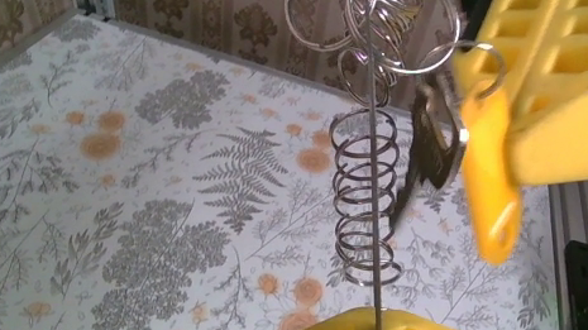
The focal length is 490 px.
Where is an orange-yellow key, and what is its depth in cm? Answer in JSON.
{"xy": [493, 192], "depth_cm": 11.5}
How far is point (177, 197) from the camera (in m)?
0.520
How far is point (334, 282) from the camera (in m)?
0.490
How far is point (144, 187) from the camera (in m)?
0.520
